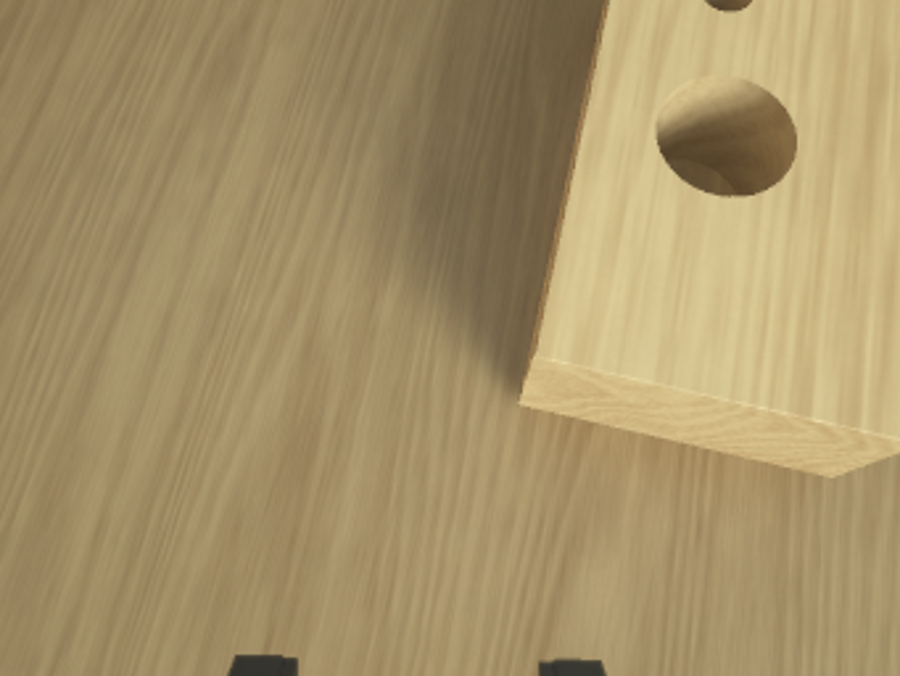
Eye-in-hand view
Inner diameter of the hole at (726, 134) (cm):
4
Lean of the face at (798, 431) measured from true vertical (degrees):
1
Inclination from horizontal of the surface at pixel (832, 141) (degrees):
0
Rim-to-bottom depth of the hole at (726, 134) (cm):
5
